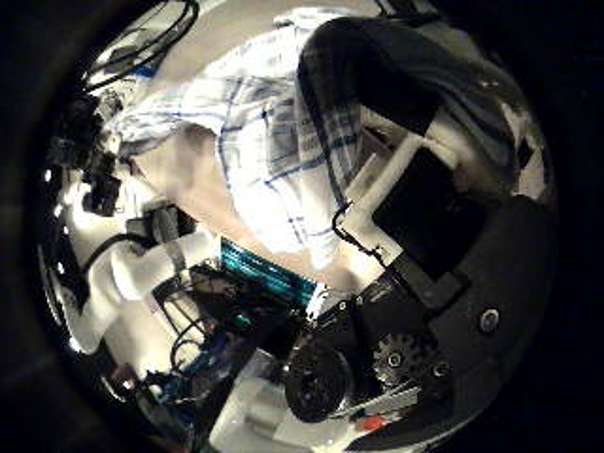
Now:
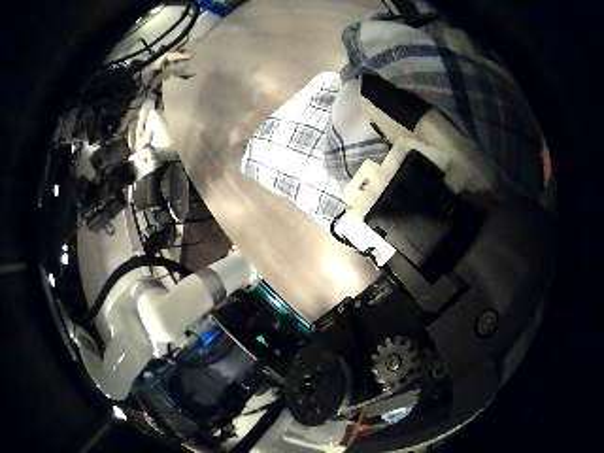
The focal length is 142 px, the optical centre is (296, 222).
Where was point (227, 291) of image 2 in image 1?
[186, 259]
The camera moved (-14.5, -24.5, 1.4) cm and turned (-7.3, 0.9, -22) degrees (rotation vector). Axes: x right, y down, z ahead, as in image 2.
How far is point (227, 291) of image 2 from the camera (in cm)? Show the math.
Same point in image 1: (186, 259)
Lens distortion: too large to triangulate
Estimated depth ~ 31.4 cm
